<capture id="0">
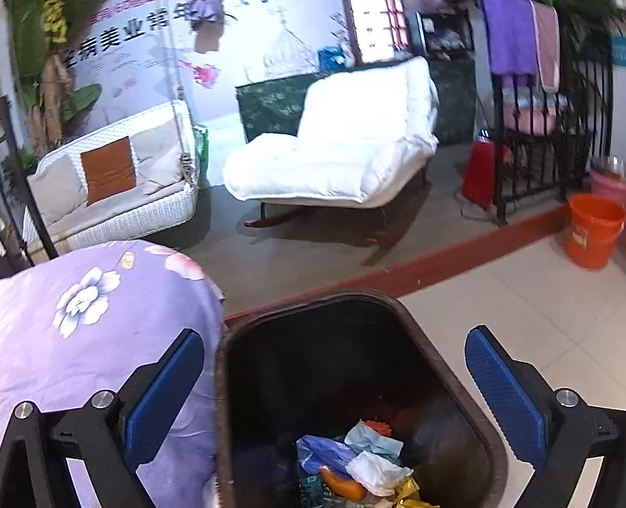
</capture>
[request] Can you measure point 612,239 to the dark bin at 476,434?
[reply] 134.4cm.
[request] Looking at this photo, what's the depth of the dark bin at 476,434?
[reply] 19.9cm.
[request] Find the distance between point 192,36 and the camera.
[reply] 201.2cm.
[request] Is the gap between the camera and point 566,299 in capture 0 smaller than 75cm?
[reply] No.
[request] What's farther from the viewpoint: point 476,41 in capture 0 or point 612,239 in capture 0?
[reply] Point 476,41 in capture 0.
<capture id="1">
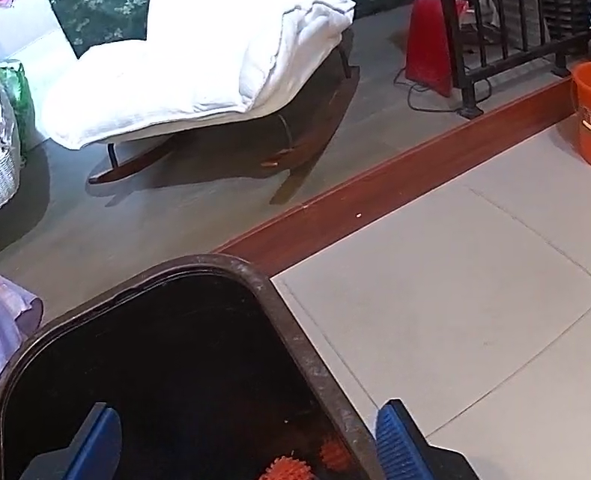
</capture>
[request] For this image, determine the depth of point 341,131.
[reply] 134.9cm.
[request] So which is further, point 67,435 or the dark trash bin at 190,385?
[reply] The dark trash bin at 190,385.
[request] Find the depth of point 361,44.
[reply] 194.9cm.
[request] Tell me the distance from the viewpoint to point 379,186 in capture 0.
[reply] 102.6cm.
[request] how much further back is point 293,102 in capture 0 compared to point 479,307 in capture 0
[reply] 96.6cm.
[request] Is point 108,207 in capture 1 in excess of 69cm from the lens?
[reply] Yes.
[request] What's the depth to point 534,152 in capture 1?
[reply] 129.5cm.
